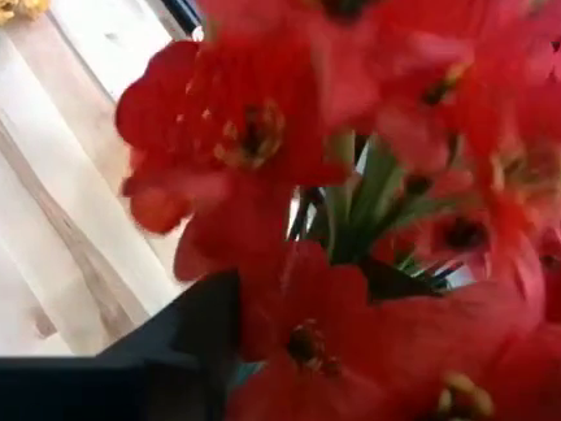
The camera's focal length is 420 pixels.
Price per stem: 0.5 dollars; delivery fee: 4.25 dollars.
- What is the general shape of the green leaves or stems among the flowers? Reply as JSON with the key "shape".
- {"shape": "long and narrow"}
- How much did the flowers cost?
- Can't tell from the photo
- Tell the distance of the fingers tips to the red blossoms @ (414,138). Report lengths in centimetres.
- It measures 5 centimetres.
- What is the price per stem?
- The price per stem is 0.5 dollars.
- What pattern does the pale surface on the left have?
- Wood grain planks
